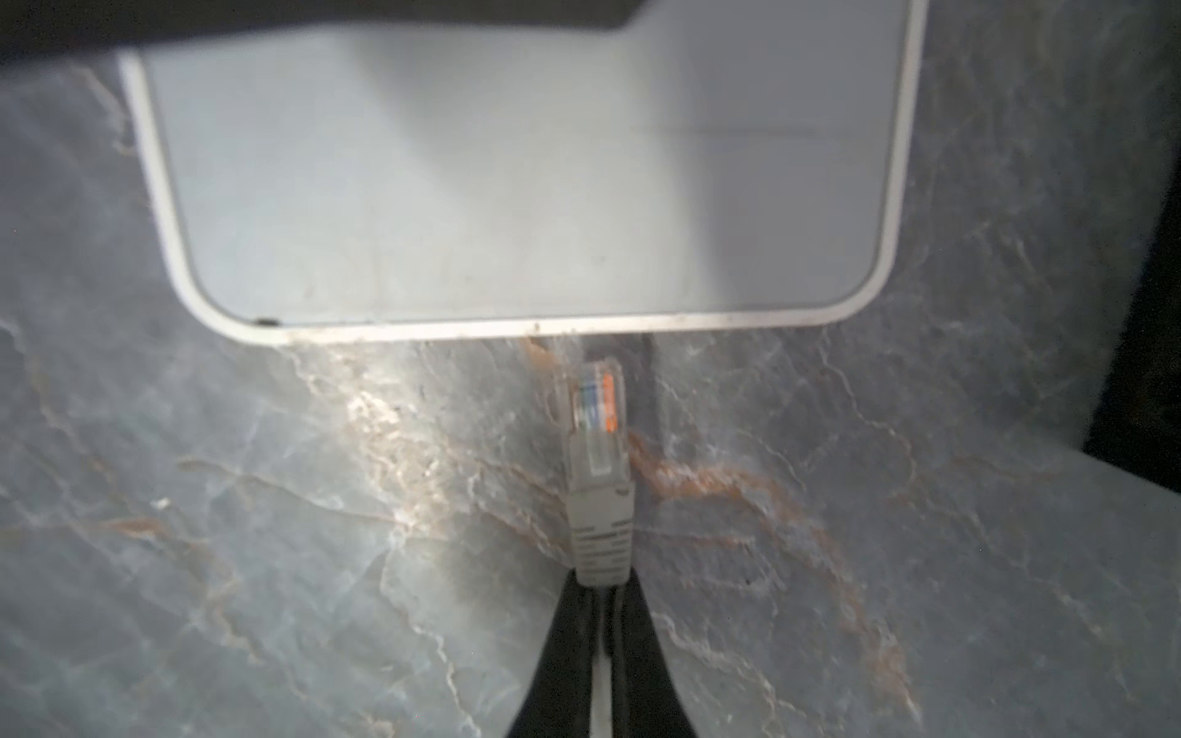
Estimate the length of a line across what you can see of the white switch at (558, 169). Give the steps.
Real span ≈ 13.9 cm
Edge pixels: (147, 185), (907, 156)
Span in pixels = √((907 - 147)² + (185 - 156)²) = 761 px
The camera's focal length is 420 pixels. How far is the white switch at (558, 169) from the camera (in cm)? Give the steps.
Distance from the camera = focal length · real span / span in pixels = 420 · 13.9 / 761 = 7.7 cm
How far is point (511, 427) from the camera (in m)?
0.087
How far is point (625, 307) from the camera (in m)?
0.083
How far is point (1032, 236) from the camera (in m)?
0.088
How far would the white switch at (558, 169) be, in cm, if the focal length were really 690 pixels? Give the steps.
Distance from the camera = focal length · real span / span in pixels = 690 · 13.9 / 761 = 12.6 cm
